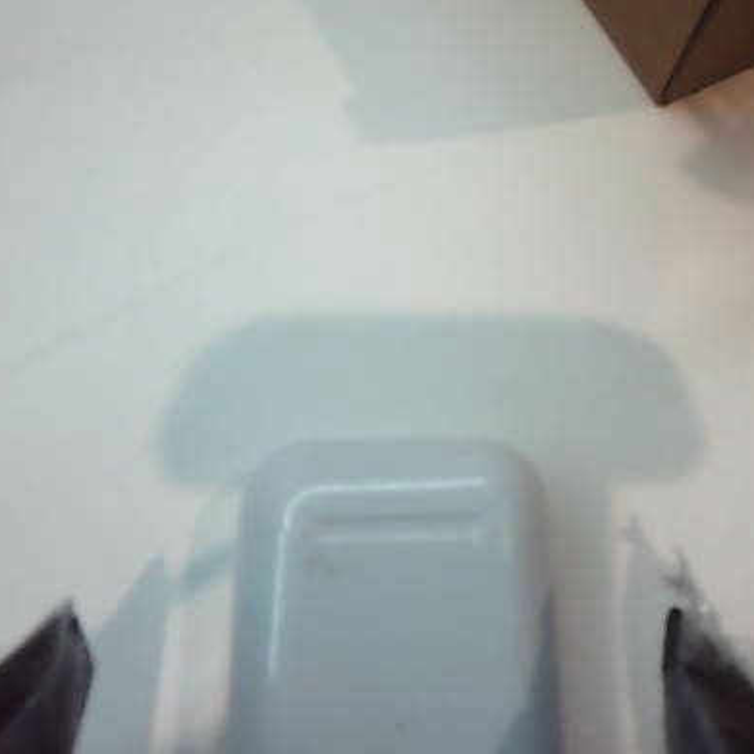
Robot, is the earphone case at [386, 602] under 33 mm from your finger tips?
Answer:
Yes
